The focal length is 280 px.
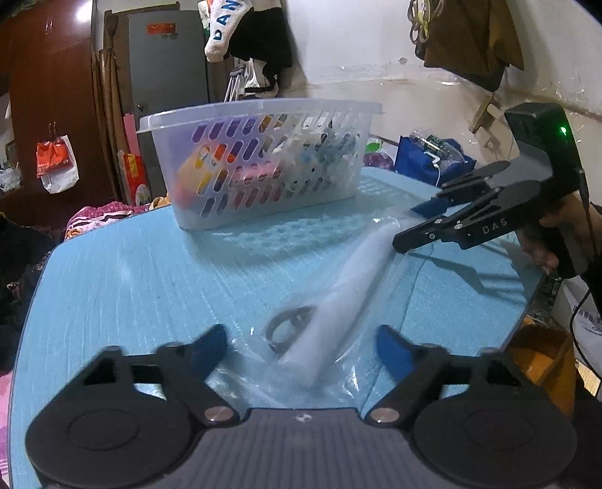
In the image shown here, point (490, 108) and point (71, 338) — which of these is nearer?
point (71, 338)

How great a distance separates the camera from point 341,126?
0.29 metres

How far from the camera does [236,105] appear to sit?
0.702ft

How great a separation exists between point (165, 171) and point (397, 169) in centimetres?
79.0

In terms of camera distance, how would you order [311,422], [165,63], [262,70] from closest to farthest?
[311,422] → [262,70] → [165,63]

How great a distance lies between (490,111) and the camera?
567 mm

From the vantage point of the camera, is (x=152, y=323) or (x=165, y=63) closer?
(x=152, y=323)

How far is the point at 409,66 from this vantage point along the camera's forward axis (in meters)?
0.74

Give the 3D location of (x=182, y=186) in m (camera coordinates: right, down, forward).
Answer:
(-0.116, -0.079, 0.250)

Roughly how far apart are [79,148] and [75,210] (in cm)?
50.4

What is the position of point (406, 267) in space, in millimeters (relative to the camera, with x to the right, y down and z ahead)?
(88, 0, 223)

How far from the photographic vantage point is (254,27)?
974 mm

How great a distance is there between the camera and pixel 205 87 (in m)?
2.21

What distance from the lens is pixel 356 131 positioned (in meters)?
0.30

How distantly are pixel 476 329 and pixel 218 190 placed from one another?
258 millimetres

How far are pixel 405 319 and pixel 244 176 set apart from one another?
0.672 ft

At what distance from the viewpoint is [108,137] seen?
1.80 metres

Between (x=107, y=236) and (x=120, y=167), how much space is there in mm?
2287

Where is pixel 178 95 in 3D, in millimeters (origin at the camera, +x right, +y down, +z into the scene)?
(-1140, -1605, 2079)

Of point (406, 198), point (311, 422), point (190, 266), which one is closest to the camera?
point (311, 422)

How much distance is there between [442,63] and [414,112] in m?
0.34

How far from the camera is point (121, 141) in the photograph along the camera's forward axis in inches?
76.76

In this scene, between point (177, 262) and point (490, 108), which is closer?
point (177, 262)
